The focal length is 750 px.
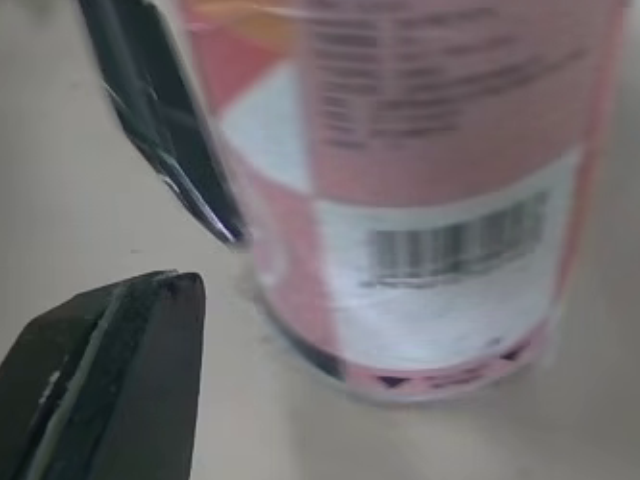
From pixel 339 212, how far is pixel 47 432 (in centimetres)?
4.8

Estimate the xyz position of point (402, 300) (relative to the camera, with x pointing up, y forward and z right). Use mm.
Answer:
(-9, 114, 13)

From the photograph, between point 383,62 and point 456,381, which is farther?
point 456,381

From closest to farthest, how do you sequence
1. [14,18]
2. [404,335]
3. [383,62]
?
[383,62] < [404,335] < [14,18]

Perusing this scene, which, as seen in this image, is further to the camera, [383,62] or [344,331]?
[344,331]

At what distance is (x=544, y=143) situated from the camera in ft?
0.304

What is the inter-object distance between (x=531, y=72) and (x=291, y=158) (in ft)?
0.102

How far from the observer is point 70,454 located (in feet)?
0.205

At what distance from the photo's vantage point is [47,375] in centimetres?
6.9

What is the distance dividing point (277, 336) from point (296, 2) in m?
0.083

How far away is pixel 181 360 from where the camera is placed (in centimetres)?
9.1

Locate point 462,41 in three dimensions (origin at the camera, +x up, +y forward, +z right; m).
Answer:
(0.020, 0.076, 0.015)

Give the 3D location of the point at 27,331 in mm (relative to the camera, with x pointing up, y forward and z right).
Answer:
(-9, 76, -28)

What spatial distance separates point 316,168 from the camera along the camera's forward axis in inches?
3.70

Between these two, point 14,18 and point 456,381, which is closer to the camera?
point 456,381

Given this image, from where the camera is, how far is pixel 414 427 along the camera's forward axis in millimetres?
134

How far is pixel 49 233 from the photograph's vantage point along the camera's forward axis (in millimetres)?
169

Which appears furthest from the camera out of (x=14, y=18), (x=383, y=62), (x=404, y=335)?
(x=14, y=18)

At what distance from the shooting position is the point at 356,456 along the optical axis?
13.1cm

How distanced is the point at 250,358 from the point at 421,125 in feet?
0.242

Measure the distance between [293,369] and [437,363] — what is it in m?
0.029

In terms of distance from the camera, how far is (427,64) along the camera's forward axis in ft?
0.256

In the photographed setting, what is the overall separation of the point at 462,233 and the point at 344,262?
0.059 feet
